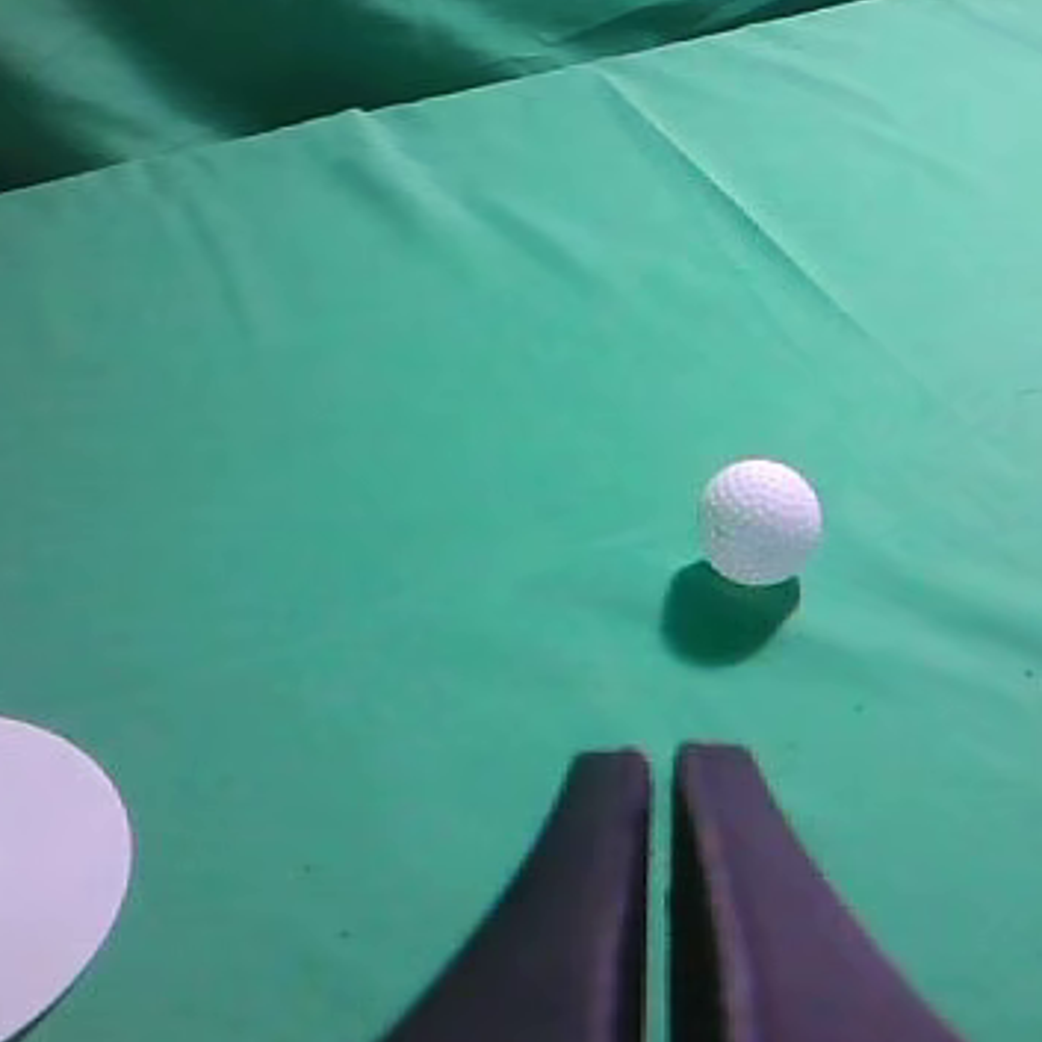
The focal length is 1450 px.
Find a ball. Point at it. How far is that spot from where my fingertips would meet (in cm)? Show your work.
Where the fingertips would meet: at (668, 857), depth ≈ 12.0 cm
Ball: at (763, 518), depth ≈ 43.5 cm
Forward = object depth − fingertip depth = 43.5 − 12.0 = 31.5 cm
Right of the fingertips ≈ 3.4 cm
Down from the fingertips ≈ -1.9 cm
Distance = √(forward² + right² + down²) = √(31.5² + 3.4² + (-1.9)²) = 31.7 cm
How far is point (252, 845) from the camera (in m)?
0.40
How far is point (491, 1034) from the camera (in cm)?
7.6
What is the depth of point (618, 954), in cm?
8.5
